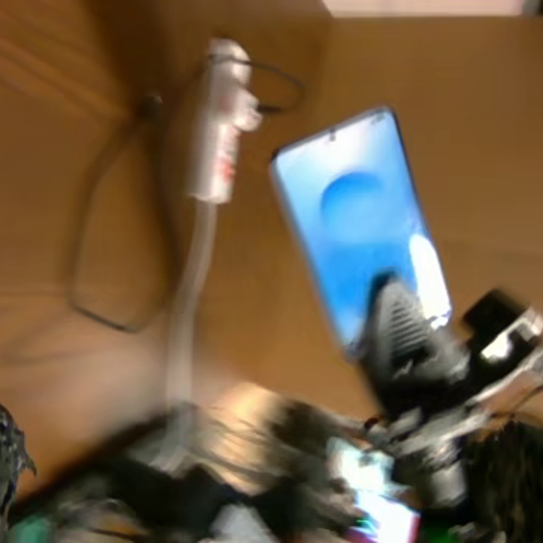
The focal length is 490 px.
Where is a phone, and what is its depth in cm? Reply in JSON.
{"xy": [341, 171], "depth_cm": 28.9}
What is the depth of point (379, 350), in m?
0.32
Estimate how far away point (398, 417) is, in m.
0.33
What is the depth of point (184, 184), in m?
0.64
